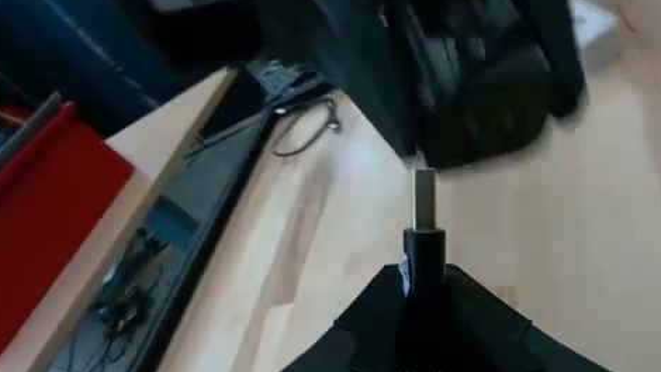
**Question:** Depth reading at the surface at column 502, row 57? [meters]
**Answer:** 0.097 metres.

**Question:** The surface at column 476, row 116 and the surface at column 35, row 258: which of them is farther from the lens?
**Answer:** The surface at column 35, row 258.

**Question:** From the camera's point of view, how much farther is the surface at column 206, row 178 than the surface at column 325, row 367? [meters]
**Answer:** 3.325 metres.

**Question:** More than 0.2 metres between the camera and the surface at column 377, row 104? (Y/N)
**Answer:** N.

**Question:** What depth does the camera see the surface at column 414, row 9 at? [meters]
**Answer:** 0.110 metres.

